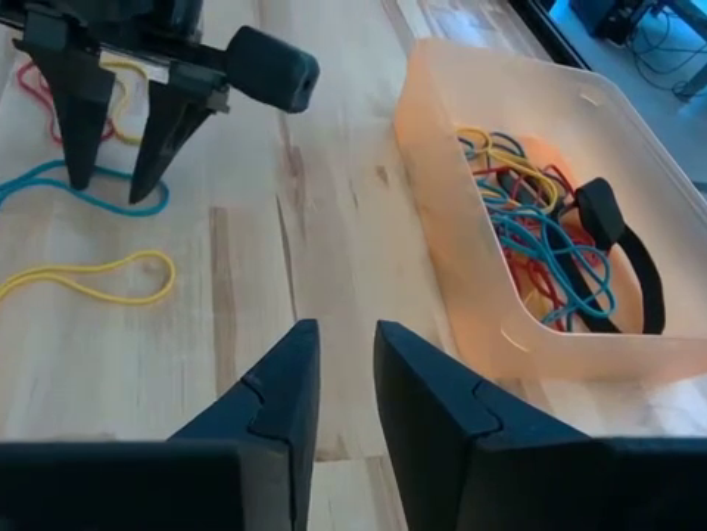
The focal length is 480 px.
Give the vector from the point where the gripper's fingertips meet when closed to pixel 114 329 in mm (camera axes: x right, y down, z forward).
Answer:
(-118, 14, 117)

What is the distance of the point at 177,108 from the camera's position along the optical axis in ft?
0.798

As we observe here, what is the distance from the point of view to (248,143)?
0.334 m

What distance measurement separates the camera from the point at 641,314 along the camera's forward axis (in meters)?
0.357

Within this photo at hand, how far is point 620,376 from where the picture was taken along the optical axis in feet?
0.988

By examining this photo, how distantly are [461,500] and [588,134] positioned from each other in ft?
1.461

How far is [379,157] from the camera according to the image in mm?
372

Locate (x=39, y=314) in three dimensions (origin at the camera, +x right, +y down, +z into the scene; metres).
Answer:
(-0.151, 0.024, 0.218)

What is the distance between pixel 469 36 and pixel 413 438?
22.40 inches

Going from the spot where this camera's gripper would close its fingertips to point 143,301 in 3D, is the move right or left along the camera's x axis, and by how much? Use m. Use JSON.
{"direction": "left", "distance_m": 0.109}

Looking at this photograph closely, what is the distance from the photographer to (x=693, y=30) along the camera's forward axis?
3.135 metres

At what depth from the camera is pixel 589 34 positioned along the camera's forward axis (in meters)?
3.210

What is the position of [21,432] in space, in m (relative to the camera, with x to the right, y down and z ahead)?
(-0.139, 0.070, 0.188)

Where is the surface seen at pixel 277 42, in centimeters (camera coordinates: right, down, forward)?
(-3.7, -10.8, 22.8)

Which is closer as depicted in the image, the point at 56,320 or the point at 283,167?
the point at 56,320

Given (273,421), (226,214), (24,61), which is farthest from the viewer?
(24,61)

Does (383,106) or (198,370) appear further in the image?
(383,106)

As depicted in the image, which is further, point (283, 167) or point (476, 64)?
point (476, 64)

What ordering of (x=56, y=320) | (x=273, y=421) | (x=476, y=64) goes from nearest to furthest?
(x=273, y=421), (x=56, y=320), (x=476, y=64)

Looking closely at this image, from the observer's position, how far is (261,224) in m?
0.295

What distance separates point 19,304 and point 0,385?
41 mm

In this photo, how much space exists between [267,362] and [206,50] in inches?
8.44

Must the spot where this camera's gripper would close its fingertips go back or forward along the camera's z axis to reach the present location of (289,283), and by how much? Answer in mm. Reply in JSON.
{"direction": "forward", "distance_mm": 166}

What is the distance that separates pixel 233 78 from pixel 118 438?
0.570 feet

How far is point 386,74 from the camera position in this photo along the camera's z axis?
1.474 ft

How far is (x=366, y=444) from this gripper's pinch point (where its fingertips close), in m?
0.143

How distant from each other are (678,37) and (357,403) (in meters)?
3.919
